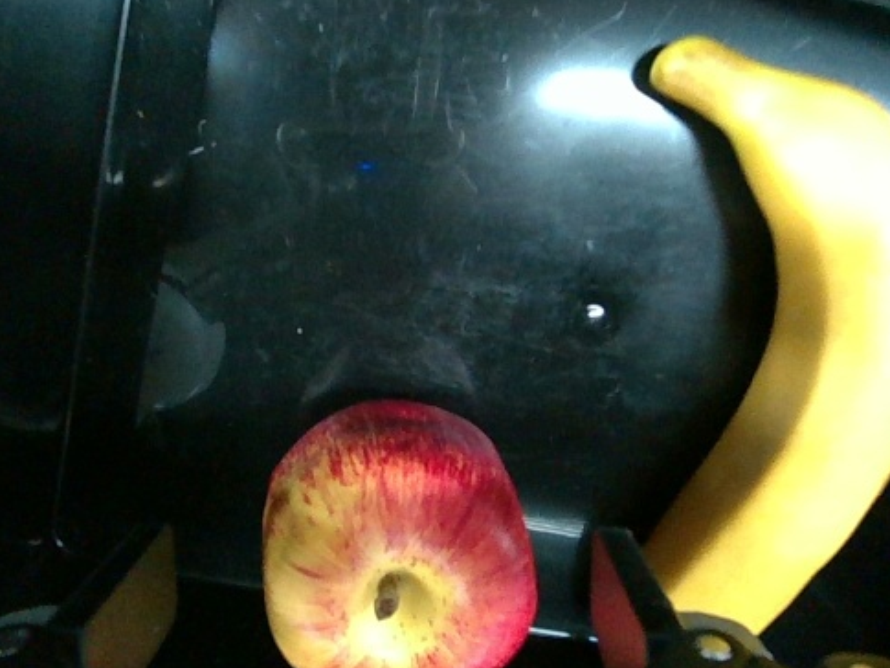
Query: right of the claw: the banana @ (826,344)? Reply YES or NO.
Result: YES.
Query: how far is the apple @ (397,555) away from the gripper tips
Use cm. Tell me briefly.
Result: Distance from the claw tips to the apple @ (397,555) is estimated at 1cm.
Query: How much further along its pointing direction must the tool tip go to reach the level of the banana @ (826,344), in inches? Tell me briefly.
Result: Only counting the approach direction, the banana @ (826,344) is forward of the fingertip plane by 1in.
